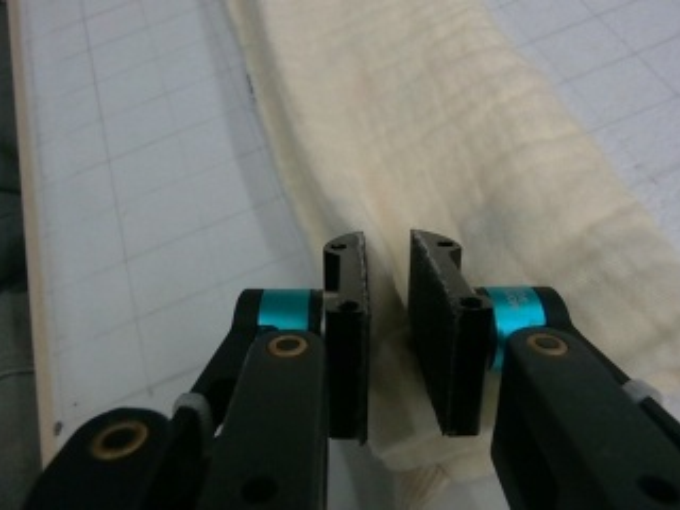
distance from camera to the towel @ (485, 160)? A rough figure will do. approximately 13 centimeters
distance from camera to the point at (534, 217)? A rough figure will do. approximately 12 centimeters
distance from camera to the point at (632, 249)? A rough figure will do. approximately 11 centimeters
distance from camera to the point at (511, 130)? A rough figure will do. approximately 14 centimeters
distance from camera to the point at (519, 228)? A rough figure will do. approximately 12 centimeters
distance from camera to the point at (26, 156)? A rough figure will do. approximately 16 centimeters
